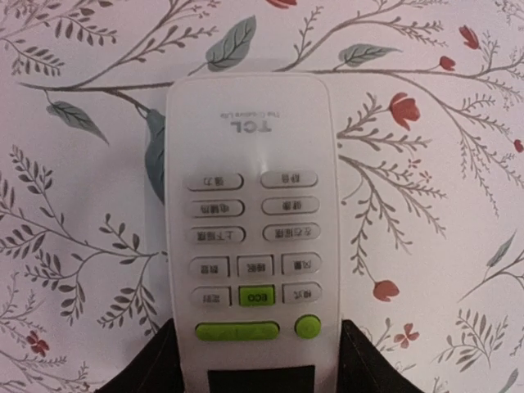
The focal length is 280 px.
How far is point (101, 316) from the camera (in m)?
0.095
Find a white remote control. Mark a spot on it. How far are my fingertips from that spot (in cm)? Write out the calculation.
Where the fingertips would meet: at (260, 336), depth ≈ 9.3 cm
White remote control: at (251, 198), depth ≈ 8.1 cm
Ahead = object depth - fingertip depth = 8.1 - 9.3 = -1.2 cm
Right of the fingertips ≈ -0.3 cm
Down from the fingertips ≈ -5.1 cm
Distance = sqrt(ahead^2 + right^2 + down^2) = sqrt((-1.2)^2 + (-0.3)^2 + (-5.1)^2) = 5.2 cm
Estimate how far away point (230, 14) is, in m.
0.103
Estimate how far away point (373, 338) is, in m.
0.098
